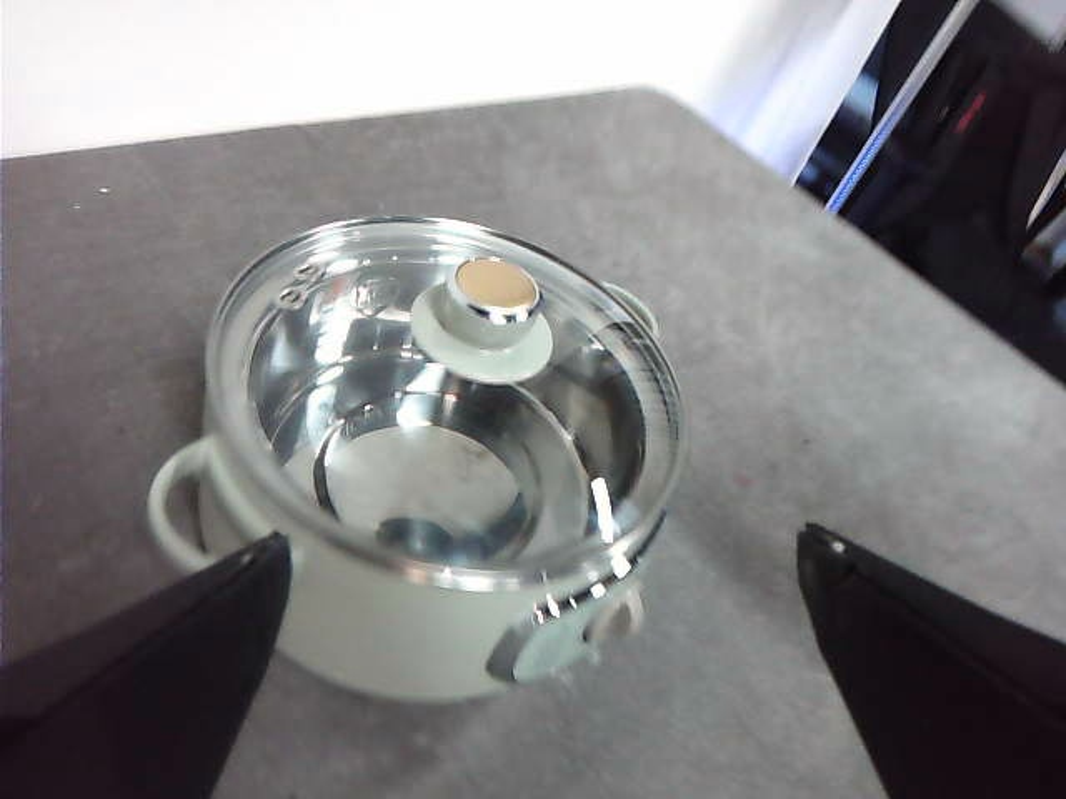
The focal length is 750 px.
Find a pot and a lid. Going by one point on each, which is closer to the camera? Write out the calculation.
Pot: pixel (368, 625), depth ≈ 32.9 cm
Lid: pixel (335, 350), depth ≈ 42.7 cm
Compare the depths: 32.9 < 42.7
Answer: pot
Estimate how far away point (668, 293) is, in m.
0.73
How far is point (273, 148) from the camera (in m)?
0.70
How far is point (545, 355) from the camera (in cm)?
36.3
